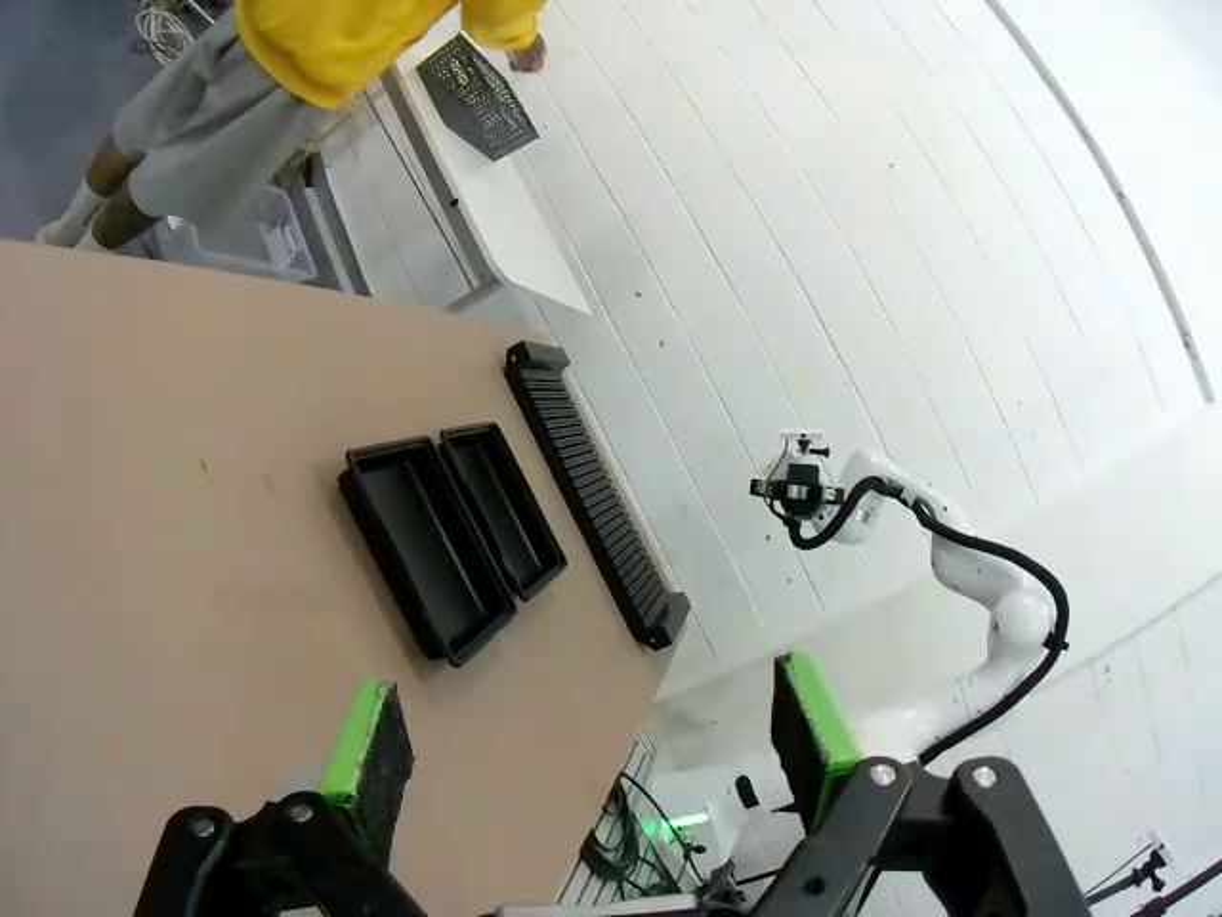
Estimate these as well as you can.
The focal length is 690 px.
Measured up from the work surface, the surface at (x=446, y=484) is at 2.9cm.
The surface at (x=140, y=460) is 0.0cm above the work surface.
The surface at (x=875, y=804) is 32.4cm above the work surface.
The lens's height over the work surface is 33.6cm.
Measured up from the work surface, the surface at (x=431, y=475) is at 2.2cm.
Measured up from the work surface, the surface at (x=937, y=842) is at 33.0cm.
